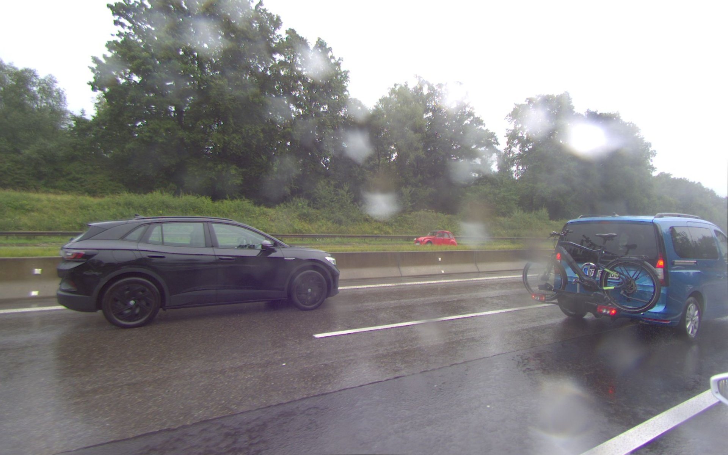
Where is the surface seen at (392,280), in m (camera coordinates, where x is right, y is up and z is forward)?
(0.80, -1.51, 11.81)

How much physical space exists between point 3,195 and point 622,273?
3774 cm

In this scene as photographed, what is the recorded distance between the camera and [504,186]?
7377 cm

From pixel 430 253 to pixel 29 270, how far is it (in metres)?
10.3

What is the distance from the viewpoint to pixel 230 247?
241 inches

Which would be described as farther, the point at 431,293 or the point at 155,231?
the point at 431,293

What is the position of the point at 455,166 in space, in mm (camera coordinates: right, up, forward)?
(13203, 9167, 55582)

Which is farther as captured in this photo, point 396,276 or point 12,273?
point 396,276

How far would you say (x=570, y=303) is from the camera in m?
5.03

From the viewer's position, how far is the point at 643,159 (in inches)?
3045

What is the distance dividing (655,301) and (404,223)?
4051 centimetres

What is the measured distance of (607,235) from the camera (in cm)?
501

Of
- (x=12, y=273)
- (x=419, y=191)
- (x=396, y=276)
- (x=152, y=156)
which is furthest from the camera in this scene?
(x=419, y=191)

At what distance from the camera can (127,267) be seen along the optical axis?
5415 mm

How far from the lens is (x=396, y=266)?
38.8ft

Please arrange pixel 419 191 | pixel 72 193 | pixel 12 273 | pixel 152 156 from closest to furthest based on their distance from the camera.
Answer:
pixel 12 273, pixel 72 193, pixel 152 156, pixel 419 191

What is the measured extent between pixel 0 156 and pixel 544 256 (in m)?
45.5

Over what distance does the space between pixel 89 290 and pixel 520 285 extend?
6331 mm

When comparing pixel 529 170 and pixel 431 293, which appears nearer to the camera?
pixel 431 293

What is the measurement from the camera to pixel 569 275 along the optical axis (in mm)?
5471

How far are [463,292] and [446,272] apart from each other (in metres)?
1.15

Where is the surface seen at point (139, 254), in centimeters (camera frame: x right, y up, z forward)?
(-335, -35, 549)

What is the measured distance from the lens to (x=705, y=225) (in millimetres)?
5958
